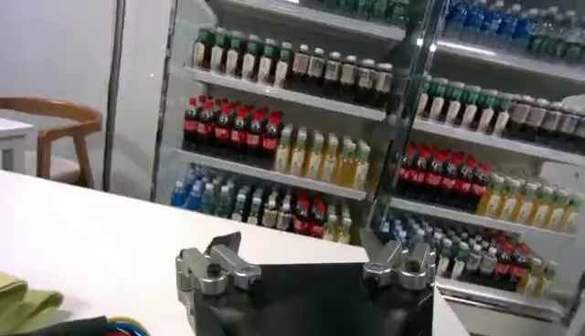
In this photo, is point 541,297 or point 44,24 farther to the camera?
point 44,24

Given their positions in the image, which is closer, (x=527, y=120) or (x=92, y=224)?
(x=92, y=224)

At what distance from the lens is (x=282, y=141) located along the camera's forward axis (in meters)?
1.353

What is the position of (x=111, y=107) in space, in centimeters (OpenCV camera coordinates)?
(-117.3, -42.2, 190.3)

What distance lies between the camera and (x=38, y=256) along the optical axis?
0.414m

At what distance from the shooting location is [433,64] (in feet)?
4.581

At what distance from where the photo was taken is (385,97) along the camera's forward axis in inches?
52.04

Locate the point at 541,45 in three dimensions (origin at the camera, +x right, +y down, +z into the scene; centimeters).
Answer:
(104.3, -54.6, 127.1)

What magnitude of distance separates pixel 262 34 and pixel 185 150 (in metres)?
0.722

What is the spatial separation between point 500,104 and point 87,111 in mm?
2085

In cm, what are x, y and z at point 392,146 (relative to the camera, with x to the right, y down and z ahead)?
(39.0, -11.0, 122.1)

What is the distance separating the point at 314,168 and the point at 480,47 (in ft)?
2.853

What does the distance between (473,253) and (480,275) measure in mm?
133

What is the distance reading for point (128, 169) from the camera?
201.3cm

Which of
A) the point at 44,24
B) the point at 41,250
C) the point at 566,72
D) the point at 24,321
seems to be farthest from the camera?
the point at 44,24

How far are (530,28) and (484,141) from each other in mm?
490

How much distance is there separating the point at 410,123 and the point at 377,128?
0.197 meters

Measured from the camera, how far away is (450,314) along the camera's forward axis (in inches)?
19.46

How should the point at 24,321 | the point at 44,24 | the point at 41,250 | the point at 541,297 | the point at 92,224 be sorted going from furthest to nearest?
the point at 44,24, the point at 541,297, the point at 92,224, the point at 41,250, the point at 24,321

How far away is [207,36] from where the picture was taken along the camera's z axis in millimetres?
1288

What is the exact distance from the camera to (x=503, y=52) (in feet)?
4.214

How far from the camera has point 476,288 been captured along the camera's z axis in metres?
1.394

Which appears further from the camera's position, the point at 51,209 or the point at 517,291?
the point at 517,291
